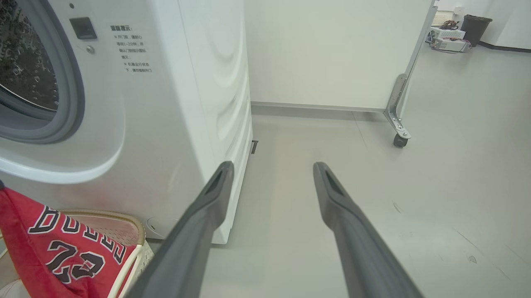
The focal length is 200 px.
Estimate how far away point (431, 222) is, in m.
0.536
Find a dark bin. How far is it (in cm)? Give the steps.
Pixel: (475, 24)
Edges: (463, 21), (483, 33)
Size in pixels = √((483 − 463)² + (33 − 21)²) = 23 px
Physical size ≈ 23.8 cm
Distance from the camera = focal length × physical size / size in pixels = 200 × 23.8 / 23 = 207.0 cm
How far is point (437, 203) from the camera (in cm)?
58.3
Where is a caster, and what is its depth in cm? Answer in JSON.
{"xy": [399, 140], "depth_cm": 76.5}
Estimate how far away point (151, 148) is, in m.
0.278
